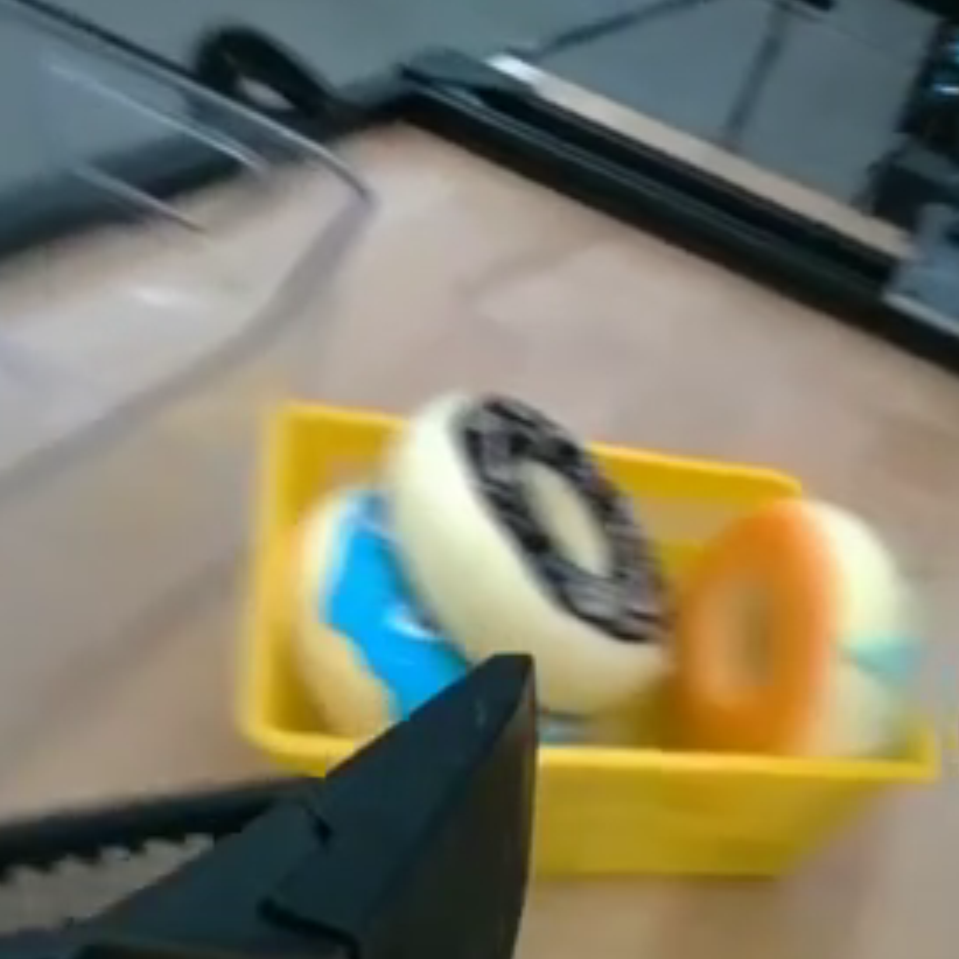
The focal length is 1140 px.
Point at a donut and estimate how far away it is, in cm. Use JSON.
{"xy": [530, 554], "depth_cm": 23.7}
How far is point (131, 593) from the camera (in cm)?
29.3
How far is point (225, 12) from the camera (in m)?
2.986
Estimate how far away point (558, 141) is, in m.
0.607
